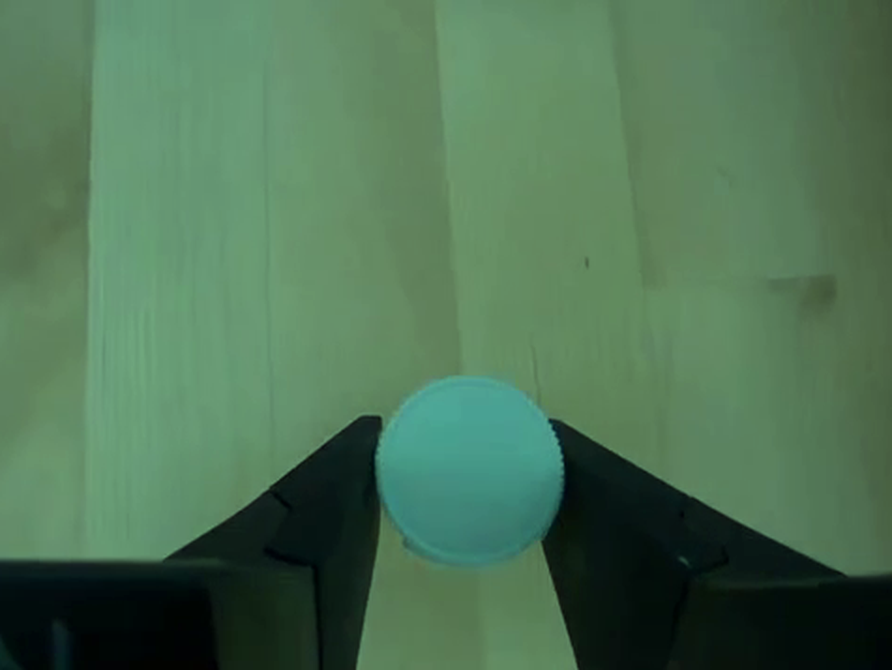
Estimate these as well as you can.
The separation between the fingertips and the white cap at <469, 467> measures 2.0 cm.
